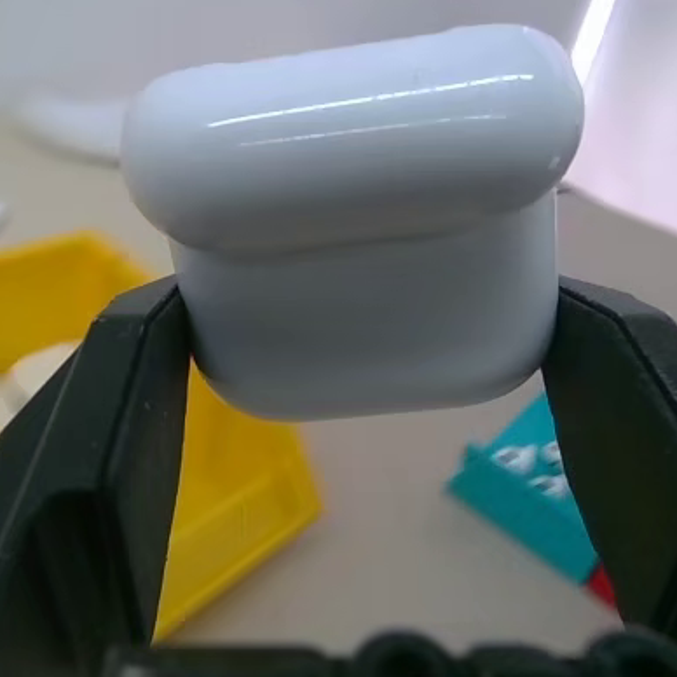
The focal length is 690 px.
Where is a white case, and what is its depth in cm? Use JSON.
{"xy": [349, 217], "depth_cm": 7.7}
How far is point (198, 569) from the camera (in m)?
0.226
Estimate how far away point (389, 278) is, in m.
0.084
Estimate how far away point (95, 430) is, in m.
0.064
